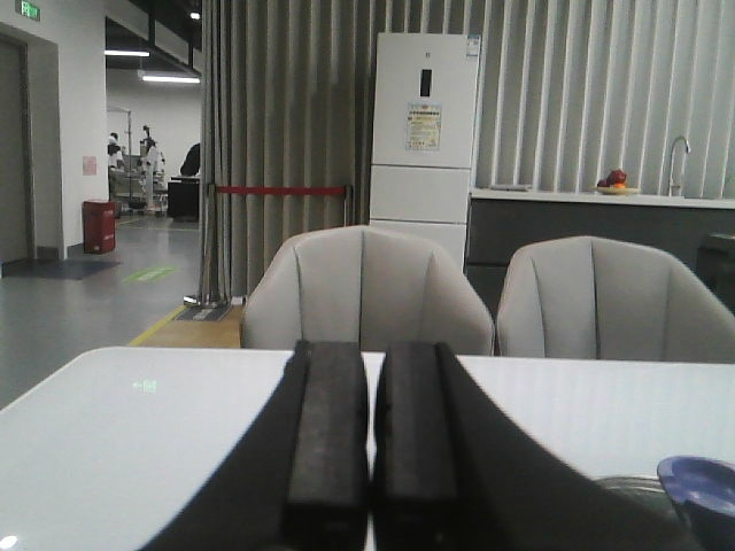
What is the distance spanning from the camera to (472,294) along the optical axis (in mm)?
1121

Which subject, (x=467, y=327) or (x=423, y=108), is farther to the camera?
(x=423, y=108)

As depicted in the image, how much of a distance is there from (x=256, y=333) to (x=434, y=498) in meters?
0.990

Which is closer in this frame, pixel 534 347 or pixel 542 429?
pixel 542 429

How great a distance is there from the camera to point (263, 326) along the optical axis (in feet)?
3.439

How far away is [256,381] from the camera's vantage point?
0.741m

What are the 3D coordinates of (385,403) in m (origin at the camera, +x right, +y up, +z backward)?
(0.003, -0.027, -0.099)

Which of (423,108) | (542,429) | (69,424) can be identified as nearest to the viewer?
(69,424)

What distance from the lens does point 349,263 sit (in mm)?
1189

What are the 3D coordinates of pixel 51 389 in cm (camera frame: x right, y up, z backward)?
(-36.9, -16.3, -66.1)

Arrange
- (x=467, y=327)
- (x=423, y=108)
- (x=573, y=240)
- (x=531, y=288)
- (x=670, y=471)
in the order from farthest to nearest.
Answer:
(x=423, y=108)
(x=573, y=240)
(x=531, y=288)
(x=467, y=327)
(x=670, y=471)

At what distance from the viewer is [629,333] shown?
1181 millimetres

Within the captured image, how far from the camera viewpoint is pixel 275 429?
0.085m

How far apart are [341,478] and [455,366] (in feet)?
0.113

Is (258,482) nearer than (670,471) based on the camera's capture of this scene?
Yes

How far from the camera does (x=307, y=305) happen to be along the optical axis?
1137mm

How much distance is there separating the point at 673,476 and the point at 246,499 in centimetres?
31.6

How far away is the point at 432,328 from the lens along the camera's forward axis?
113.1 centimetres

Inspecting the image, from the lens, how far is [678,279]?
116.5cm

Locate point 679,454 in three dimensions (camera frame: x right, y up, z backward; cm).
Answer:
(33.4, -21.9, -61.1)

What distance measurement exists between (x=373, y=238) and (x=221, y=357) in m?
0.492

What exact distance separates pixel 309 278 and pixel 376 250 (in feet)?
0.516

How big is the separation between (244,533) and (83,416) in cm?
64.2
